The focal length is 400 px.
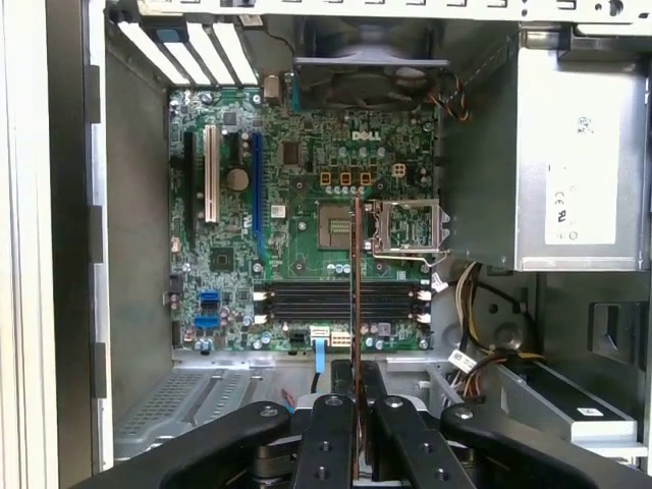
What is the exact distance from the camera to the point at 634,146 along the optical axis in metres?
0.235

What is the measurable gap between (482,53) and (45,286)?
0.299 meters

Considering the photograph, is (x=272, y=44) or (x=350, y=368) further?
(x=272, y=44)

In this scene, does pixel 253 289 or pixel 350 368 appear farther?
pixel 253 289

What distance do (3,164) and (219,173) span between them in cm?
17.9

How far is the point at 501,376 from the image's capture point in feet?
1.099

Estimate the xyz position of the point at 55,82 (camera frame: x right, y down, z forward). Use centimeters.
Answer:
(-14.0, -8.6, 20.6)

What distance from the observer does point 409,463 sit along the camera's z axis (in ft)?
0.272

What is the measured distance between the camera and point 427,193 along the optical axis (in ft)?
1.225

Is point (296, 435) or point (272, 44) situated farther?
point (272, 44)

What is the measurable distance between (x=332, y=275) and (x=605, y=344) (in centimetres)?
21.5

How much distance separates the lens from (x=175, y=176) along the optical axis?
370 mm

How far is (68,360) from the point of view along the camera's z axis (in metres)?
0.220

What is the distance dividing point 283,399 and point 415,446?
32.1cm

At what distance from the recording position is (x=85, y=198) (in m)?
0.217

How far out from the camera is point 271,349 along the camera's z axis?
38.0 cm

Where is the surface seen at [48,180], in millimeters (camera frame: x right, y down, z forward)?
(-143, -35, 204)
